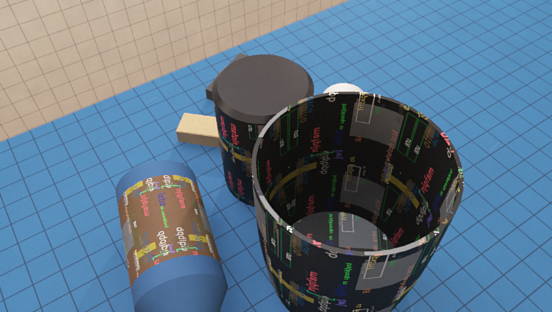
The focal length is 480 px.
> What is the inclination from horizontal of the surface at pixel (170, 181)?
23 deg.
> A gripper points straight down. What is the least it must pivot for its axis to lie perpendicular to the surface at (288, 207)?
83 deg.
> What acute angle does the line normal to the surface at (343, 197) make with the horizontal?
8 deg.
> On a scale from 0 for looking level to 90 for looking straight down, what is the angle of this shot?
50 deg.
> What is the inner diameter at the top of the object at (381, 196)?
11.4 cm.
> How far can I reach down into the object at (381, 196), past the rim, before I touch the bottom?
12.5 cm.
